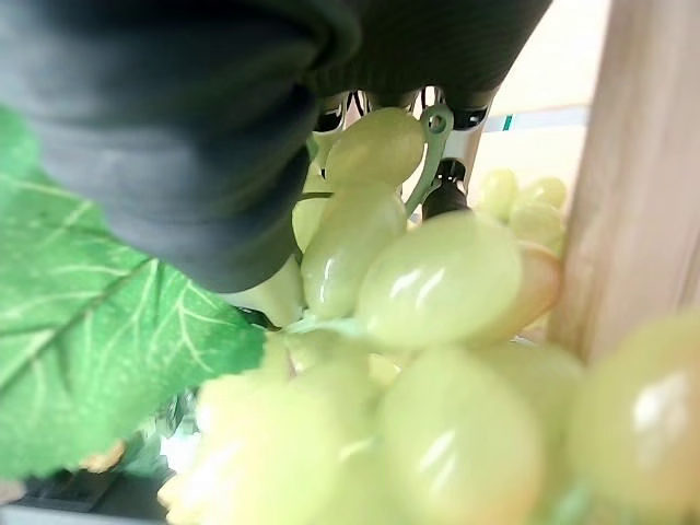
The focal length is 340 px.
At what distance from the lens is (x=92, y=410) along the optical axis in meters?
0.083

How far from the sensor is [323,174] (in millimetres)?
130

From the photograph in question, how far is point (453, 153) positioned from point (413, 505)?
11.3cm

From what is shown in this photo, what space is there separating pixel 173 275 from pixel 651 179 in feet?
0.343

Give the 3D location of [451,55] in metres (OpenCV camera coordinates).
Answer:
(0.027, -0.051, 0.079)

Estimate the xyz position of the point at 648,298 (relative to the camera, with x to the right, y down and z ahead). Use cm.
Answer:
(6.2, 0.4, 6.9)

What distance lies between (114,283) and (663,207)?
4.54 inches

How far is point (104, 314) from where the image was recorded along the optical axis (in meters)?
0.083

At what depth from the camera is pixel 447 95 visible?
0.102 metres

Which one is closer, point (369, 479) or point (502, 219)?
point (369, 479)

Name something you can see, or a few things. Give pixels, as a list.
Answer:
- green leaf (100,361)

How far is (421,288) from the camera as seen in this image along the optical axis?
0.081 m

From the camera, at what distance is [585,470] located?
0.071 metres

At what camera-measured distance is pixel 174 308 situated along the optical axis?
9.1 centimetres

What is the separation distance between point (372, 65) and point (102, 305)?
0.279 ft

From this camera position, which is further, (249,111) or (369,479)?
(369,479)

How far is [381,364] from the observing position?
0.308ft
